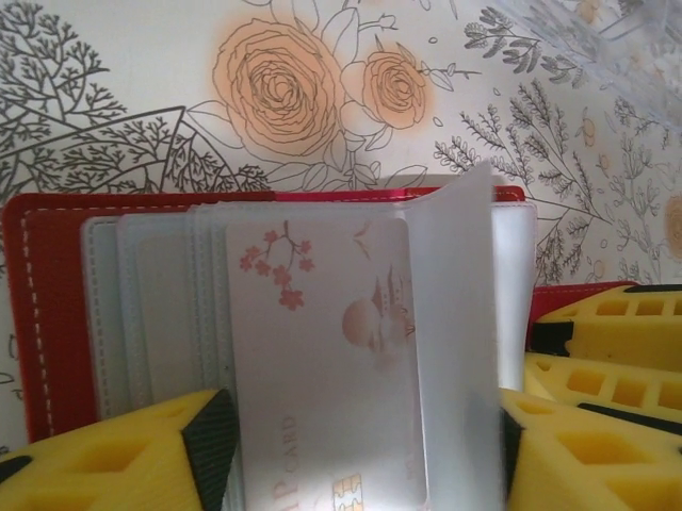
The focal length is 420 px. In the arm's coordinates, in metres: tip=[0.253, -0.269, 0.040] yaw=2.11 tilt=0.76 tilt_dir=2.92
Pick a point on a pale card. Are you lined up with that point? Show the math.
Pale card: pixel (321, 341)
Spot straight below the gripper: (341, 403)
Offset right in the image ~ -0.005 m
Offset up in the image ~ 0.015 m
Image right, in the arm's axes = (cos(yaw), sin(yaw)) = (cos(2.11), sin(2.11)) = (-0.513, 0.858)
Image up, in the arm's axes = (-sin(yaw), cos(yaw)) = (-0.858, -0.513)
Move = offset right * image right + offset up * image up = -0.005 * (-0.513, 0.858) + 0.015 * (-0.858, -0.513) = (-0.010, -0.012) m
Target = tip + move = (0.253, -0.269) + (-0.010, -0.012) = (0.243, -0.281) m
Distance to move = sqrt((-0.010)**2 + (-0.012)**2) = 0.016 m
Lined up (within 0.02 m)? 0.016 < 0.02, so yes
